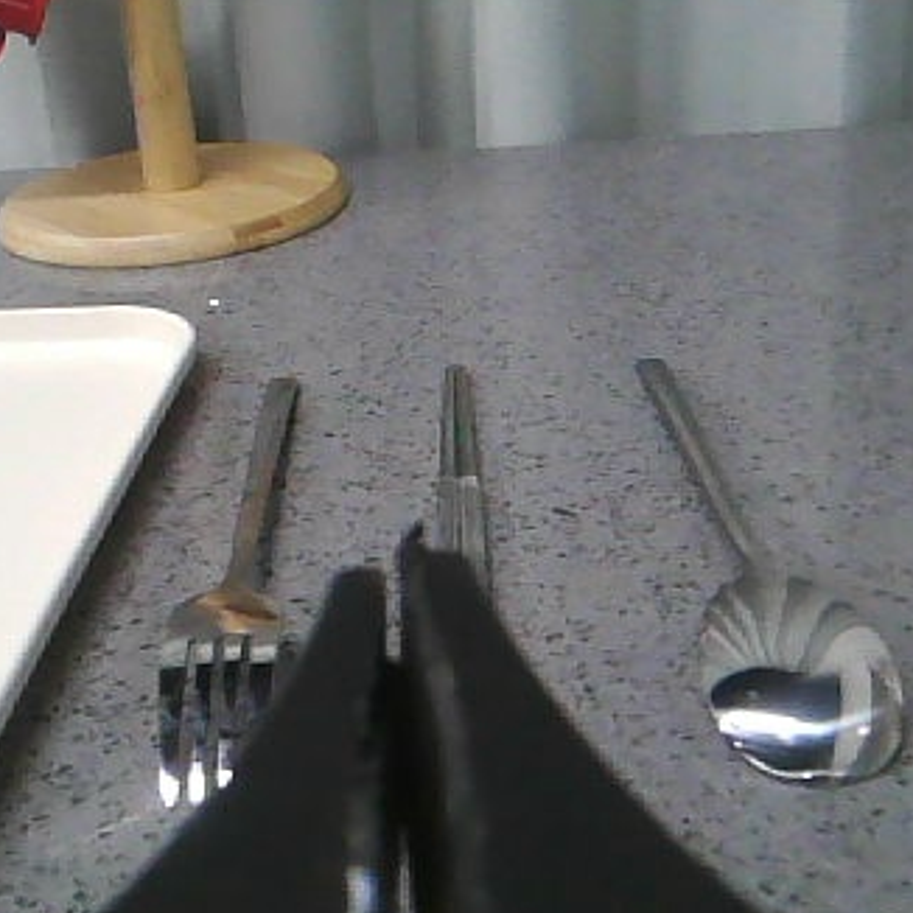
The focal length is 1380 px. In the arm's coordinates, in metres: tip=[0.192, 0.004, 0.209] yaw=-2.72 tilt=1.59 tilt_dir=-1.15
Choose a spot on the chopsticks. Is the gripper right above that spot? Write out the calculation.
Chopsticks: pixel (457, 457)
Where the gripper would land: below the picture
Gap right in the picture ≈ 0.008 m
Gap up in the picture ≈ 0.233 m
Picture right, in the arm's axes = (cos(yaw), sin(yaw)) = (cos(-2.72), sin(-2.72)) = (-0.912, -0.409)
Picture up, in the arm's axes = (-sin(yaw), cos(yaw)) = (0.409, -0.912)
Move = gap right × picture right + gap up × picture up = 0.008 × (-0.912, -0.409) + 0.233 × (0.409, -0.912) = (0.088, -0.216) m
Target = tip + move = (0.192, 0.004) + (0.088, -0.216) = (0.280, -0.212) m
Length of the move = √(0.088² + (-0.216)²) = 0.233 m
Lined up (within 0.02 m)? 0.233 ≥ 0.02, so no
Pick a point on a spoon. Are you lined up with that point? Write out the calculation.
Spoon: pixel (768, 614)
Where the gripper would land: below the picture
Gap right in the picture ≈ 0.067 m
Gap up in the picture ≈ 0.144 m
Picture right, in the arm's axes = (cos(yaw), sin(yaw)) = (cos(-2.72), sin(-2.72)) = (-0.912, -0.409)
Picture up, in the arm's axes = (-sin(yaw), cos(yaw)) = (0.409, -0.912)
Move = gap right × picture right + gap up × picture up = 0.067 × (-0.912, -0.409) + 0.144 × (0.409, -0.912) = (-0.002, -0.159) m
Target = tip + move = (0.192, 0.004) + (-0.002, -0.159) = (0.190, -0.155) m
Length of the move = √((-0.002)² + (-0.159)²) = 0.159 m
Lined up (within 0.02 m)? 0.159 ≥ 0.02, so no
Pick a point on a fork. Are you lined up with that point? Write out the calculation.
Fork: pixel (225, 614)
Where the gripper would land: below the picture
Gap right in the picture ≈ -0.043 m
Gap up in the picture ≈ 0.144 m
Picture right, in the arm's axes = (cos(yaw), sin(yaw)) = (cos(-2.72), sin(-2.72)) = (-0.912, -0.409)
Picture up, in the arm's axes = (-sin(yaw), cos(yaw)) = (0.409, -0.912)
Move = gap right × picture right + gap up × picture up = -0.043 × (-0.912, -0.409) + 0.144 × (0.409, -0.912) = (0.098, -0.114) m
Target = tip + move = (0.192, 0.004) + (0.098, -0.114) = (0.290, -0.110) m
Length of the move = √(0.098² + (-0.114)²) = 0.150 m
Lined up (within 0.02 m)? 0.150 ≥ 0.02, so no
